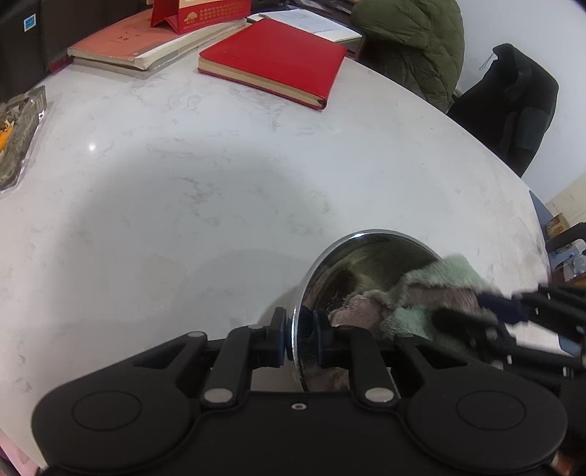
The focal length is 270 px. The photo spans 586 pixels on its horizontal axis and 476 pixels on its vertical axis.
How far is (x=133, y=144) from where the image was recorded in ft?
0.678

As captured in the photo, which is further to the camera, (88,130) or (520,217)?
(520,217)

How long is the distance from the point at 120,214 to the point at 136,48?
247mm

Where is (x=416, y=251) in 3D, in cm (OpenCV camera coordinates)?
(7.2, 0.0, 15.6)

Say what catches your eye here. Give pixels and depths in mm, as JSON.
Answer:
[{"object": "shiny round steel bowl", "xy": [361, 264], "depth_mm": 158}, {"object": "white marble table", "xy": [183, 190], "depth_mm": 203}]

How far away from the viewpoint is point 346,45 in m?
0.530

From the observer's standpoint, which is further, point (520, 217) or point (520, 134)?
point (520, 134)

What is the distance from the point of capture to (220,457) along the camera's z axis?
0.038 metres

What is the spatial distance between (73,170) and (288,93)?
0.823 ft

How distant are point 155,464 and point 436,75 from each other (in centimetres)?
117.6

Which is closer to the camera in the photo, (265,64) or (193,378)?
(193,378)

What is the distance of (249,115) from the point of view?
265 mm

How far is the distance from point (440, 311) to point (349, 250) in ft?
0.218

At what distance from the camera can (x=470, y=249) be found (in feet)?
0.927

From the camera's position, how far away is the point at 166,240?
18.2 centimetres

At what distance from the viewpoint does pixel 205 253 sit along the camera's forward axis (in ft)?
0.615

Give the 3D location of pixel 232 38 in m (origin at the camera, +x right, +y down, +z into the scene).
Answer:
(-0.097, -0.311, 0.298)

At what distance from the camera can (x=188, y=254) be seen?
0.599 feet
